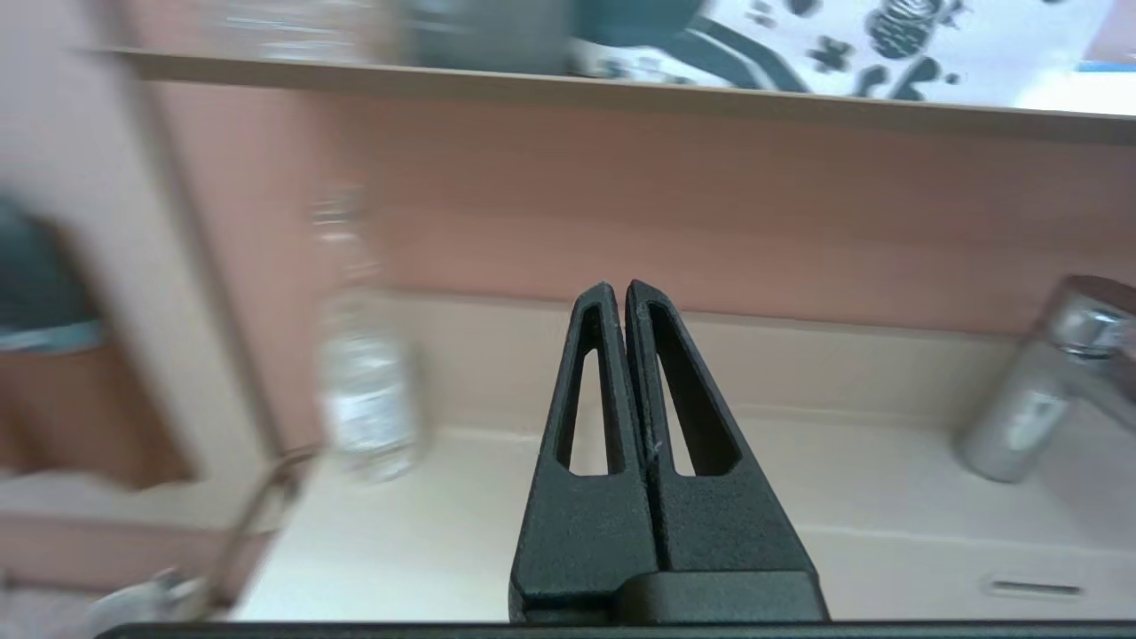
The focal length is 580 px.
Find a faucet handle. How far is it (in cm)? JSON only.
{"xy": [1090, 313], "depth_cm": 34.2}
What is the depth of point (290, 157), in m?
0.427
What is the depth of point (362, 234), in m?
0.397
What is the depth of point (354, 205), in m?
0.388
